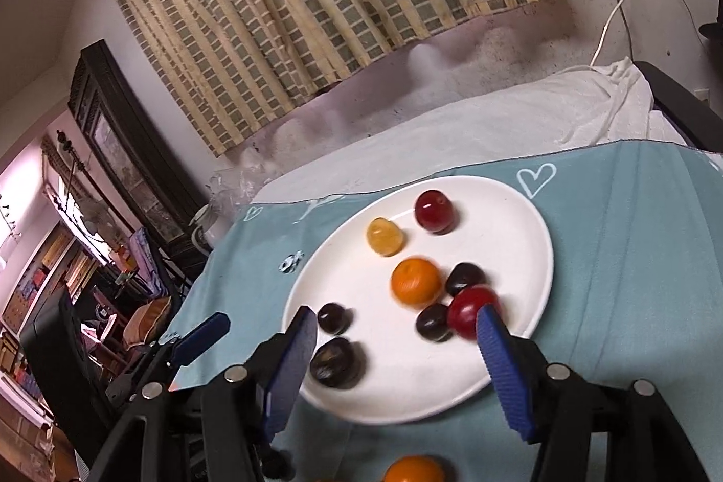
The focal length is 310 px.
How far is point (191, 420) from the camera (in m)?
0.056
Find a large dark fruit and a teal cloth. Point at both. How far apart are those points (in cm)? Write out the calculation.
Large dark fruit: at (467, 274), depth ≈ 23.5 cm
Teal cloth: at (654, 246), depth ≈ 17.0 cm
Offset across the image ≈ 13.2 cm
Depth offset = 23.5 - 17.0 = 6.5 cm
Straight-line distance = √(offset across the image² + depth offset²) = √(13.2² + 6.5²) = 14.7 cm
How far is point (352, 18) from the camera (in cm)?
72.5
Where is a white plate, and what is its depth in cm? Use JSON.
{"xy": [412, 378], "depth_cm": 21.9}
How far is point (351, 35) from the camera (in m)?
0.758
